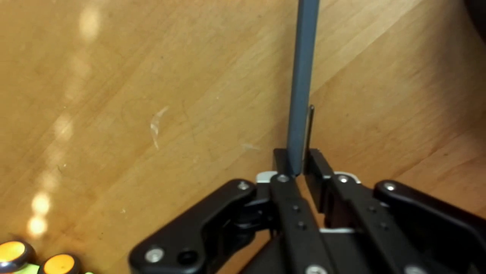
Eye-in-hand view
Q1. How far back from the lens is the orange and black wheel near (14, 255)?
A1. 233 mm

